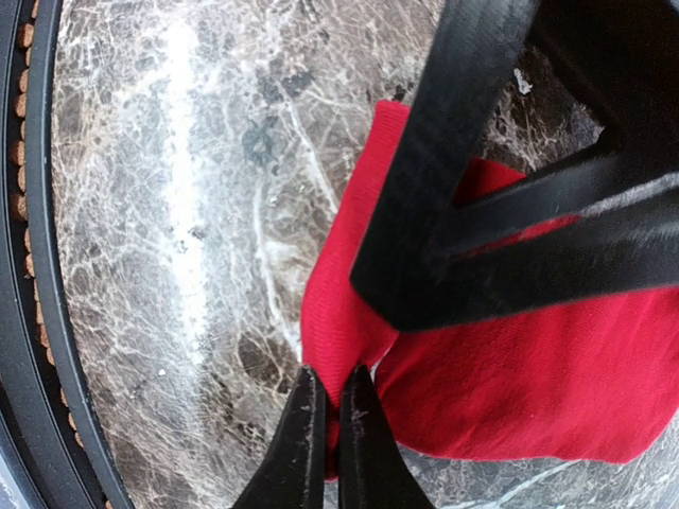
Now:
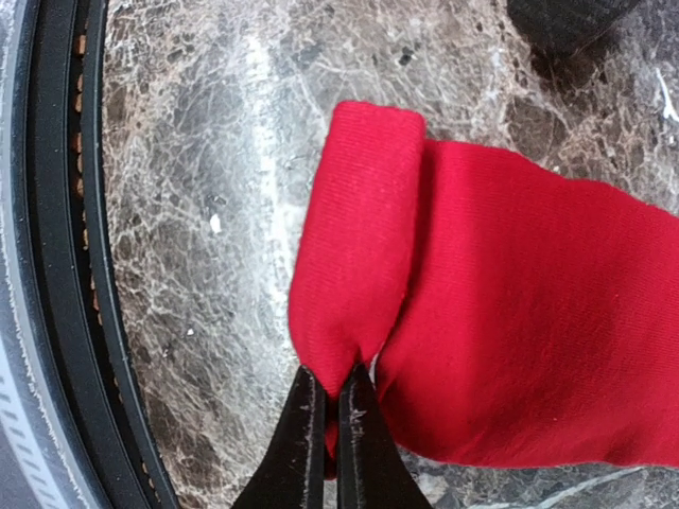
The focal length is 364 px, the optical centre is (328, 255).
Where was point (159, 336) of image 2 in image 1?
[125, 377]
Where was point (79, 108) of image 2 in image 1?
[20, 111]
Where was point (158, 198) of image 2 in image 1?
[122, 228]
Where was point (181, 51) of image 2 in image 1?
[153, 59]
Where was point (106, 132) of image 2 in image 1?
[56, 145]
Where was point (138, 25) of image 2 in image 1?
[100, 22]
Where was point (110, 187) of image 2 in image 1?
[62, 210]
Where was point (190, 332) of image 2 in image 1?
[161, 372]
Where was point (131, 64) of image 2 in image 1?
[89, 66]
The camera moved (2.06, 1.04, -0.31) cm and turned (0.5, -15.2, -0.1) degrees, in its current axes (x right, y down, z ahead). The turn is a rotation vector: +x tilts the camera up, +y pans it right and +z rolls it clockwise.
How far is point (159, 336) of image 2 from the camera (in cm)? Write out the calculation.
In image 1: (125, 377)
Lens distortion: too large to triangulate
Depth by eye ≈ 10.5 cm
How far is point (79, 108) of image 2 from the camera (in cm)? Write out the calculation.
In image 1: (20, 111)
Lens distortion: too large to triangulate
Depth by eye ≈ 10.5 cm
